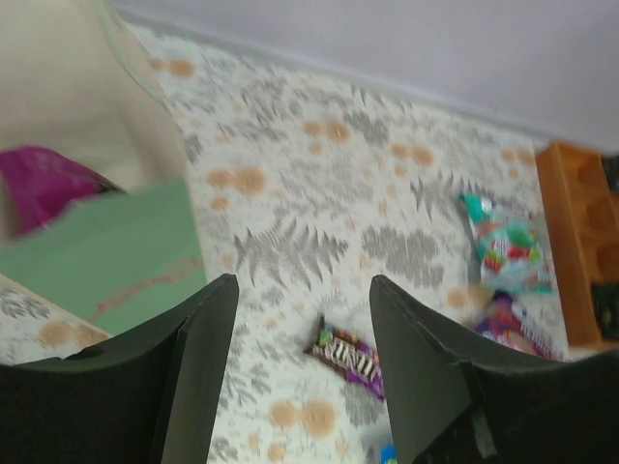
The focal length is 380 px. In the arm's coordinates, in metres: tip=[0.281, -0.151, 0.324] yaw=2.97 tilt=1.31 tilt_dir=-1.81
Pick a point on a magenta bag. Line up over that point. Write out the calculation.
Magenta bag: at (45, 181)
Spot straight below the gripper: (237, 362)
Gap right in the image ≈ -0.184 m
Gap up in the image ≈ 0.131 m
Image right, in the arm's axes = (cos(yaw), sin(yaw)) = (cos(2.97), sin(2.97)) = (-0.985, 0.171)
Image up, in the arm's axes = (-sin(yaw), cos(yaw)) = (-0.171, -0.985)
Move = gap right × image right + gap up × image up = -0.184 × (-0.985, 0.171) + 0.131 × (-0.171, -0.985) = (0.159, -0.160) m
Goal = tip + move = (0.281, -0.151) + (0.159, -0.160) = (0.440, -0.311) m
Length of the move = √(0.159² + (-0.160)²) = 0.226 m
Lined up before the move (within 0.02 m)? 0.226 ≥ 0.02, so no
